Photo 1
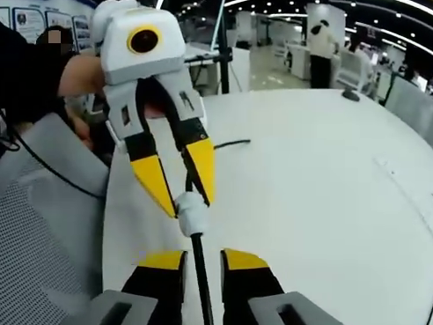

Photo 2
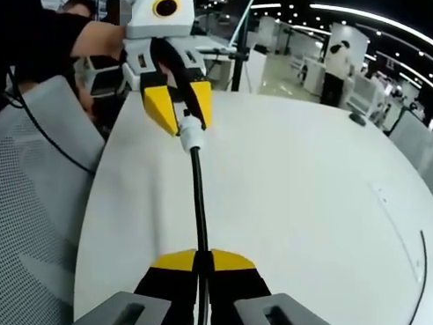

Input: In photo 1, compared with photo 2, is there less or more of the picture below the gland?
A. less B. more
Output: A
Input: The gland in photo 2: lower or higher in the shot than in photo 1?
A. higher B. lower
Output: A
